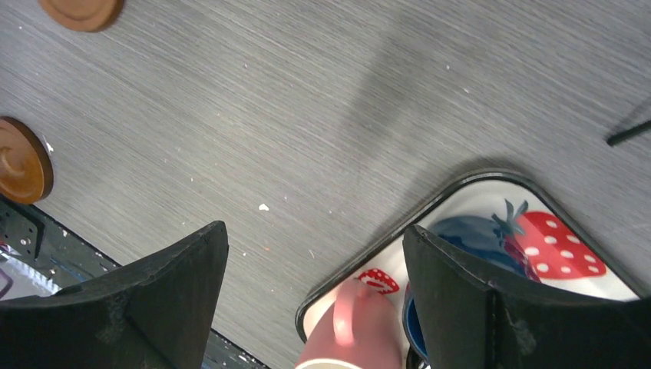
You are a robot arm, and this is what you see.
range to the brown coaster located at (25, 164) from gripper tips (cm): 44
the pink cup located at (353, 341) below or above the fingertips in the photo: below
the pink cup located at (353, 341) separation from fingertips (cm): 12
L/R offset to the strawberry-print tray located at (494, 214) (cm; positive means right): +14
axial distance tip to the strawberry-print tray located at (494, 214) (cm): 7
